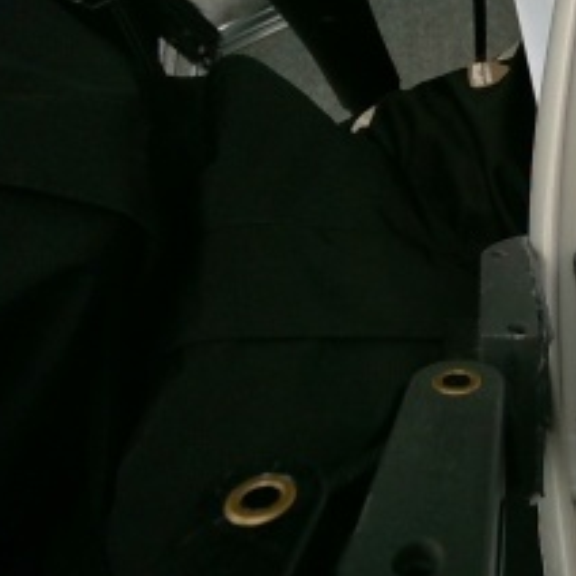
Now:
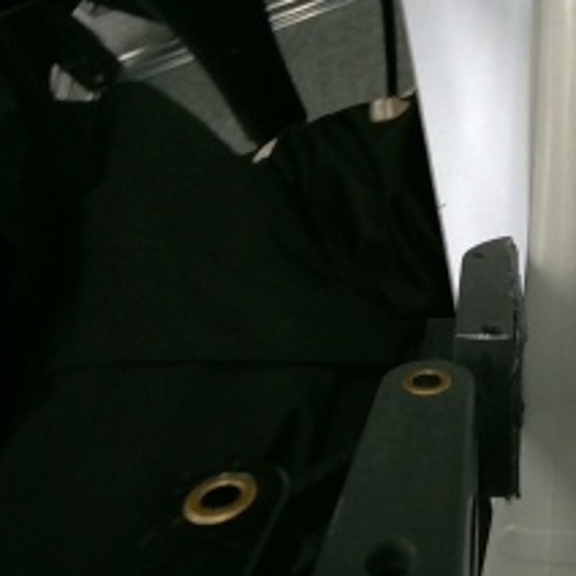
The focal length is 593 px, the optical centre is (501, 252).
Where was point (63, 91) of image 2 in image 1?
[170, 64]
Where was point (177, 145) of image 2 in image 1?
[283, 119]
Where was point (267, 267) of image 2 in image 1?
[373, 243]
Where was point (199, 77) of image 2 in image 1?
[292, 44]
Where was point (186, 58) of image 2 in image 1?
[279, 25]
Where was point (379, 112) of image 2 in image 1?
[478, 77]
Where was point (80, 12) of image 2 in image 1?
out of view
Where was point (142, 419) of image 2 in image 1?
[263, 394]
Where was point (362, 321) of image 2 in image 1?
[468, 298]
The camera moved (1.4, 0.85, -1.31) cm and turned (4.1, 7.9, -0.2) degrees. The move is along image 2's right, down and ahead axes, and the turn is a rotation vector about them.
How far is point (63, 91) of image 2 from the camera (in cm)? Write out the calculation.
Match in image 1: (170, 64)
Lens distortion: small
With the camera's turn undone = (170, 64) rotated by (-4.1, -7.9, 0.2) degrees = (62, 93)
Disparity in y = 93 - 91 = 2 px, too small to triangulate
Depth by eye ≈ 142.2 cm
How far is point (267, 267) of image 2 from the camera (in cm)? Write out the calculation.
Match in image 1: (373, 243)
Lens distortion: small
With the camera's turn undone = (373, 243) rotated by (-4.1, -7.9, 0.2) degrees = (284, 285)
Disparity in y = 285 - 267 = 18 px
Pixels from centre = 285 - 252 = 33 px
Depth = (focal length × move down - pixels from centre × move ahead) / disparity = (593 × 0.85 - 33 × (-1.31)) / 18 = (504.05 - (-43.23)) / 18 = 547.28 / 18 = 30.4 cm
